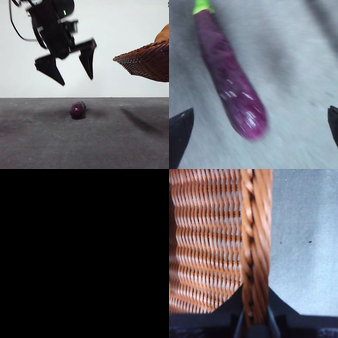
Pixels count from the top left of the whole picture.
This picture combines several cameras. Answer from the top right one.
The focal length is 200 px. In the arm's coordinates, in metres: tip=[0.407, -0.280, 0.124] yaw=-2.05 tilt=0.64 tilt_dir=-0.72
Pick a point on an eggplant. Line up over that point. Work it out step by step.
Eggplant: at (229, 78)
Going straight down, the gripper lands at: (249, 118)
Gap right in the picture ≈ -0.021 m
Gap up in the picture ≈ 0.040 m
Picture right, in the arm's axes = (cos(yaw), sin(yaw)) = (cos(-2.05), sin(-2.05)) = (-0.461, -0.887)
Picture up, in the arm's axes = (-sin(yaw), cos(yaw)) = (0.887, -0.461)
Move = gap right * picture right + gap up * picture up = -0.021 * (-0.461, -0.887) + 0.040 * (0.887, -0.461) = (0.045, 0.000) m
New position = tip + move = (0.407, -0.280) + (0.045, 0.000) = (0.452, -0.280) m
Distance to move = sqrt(0.045^2 + 0.000^2) = 0.045 m
Already lined up (within 0.02 m)? 0.045 >= 0.02, so no
